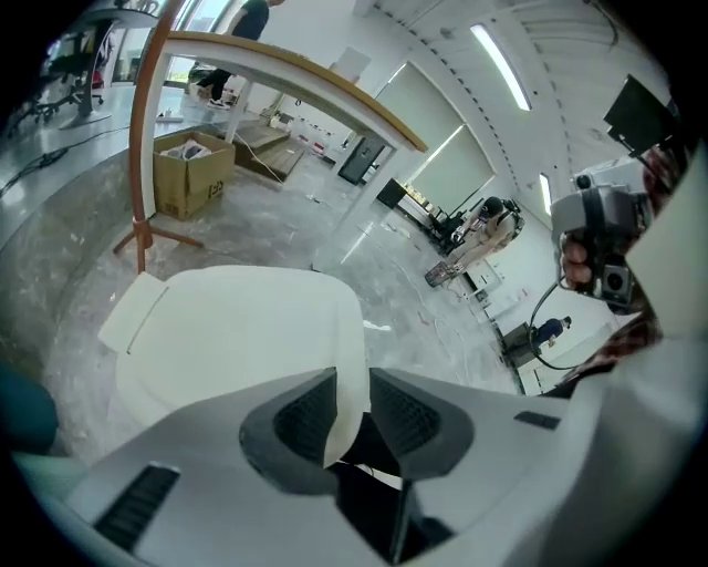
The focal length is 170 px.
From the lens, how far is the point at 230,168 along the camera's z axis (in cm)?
70.1

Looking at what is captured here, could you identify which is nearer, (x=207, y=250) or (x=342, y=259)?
(x=207, y=250)

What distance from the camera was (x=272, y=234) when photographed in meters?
0.892

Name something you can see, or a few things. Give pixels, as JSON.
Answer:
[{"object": "cardboard box", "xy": [193, 172]}, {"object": "lid", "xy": [238, 332]}]

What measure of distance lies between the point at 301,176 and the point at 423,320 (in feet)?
6.408

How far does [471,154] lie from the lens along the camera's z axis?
2.765 metres

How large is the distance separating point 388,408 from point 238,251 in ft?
2.826

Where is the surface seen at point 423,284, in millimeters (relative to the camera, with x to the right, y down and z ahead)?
(772, -26, 1745)

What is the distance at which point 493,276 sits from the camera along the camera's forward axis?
3.320 meters

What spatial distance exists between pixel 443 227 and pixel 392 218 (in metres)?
1.724

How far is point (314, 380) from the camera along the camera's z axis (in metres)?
0.077

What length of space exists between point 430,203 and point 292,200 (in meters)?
3.797

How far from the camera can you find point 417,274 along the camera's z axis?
183.2 centimetres

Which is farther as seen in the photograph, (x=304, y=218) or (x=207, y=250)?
(x=304, y=218)

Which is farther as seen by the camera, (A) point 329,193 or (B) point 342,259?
(A) point 329,193

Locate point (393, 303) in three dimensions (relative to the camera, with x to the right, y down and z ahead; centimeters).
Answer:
(29.2, 12.6, 117.3)

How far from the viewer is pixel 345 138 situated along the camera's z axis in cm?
247.7

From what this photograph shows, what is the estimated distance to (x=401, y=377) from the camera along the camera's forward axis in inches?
3.06
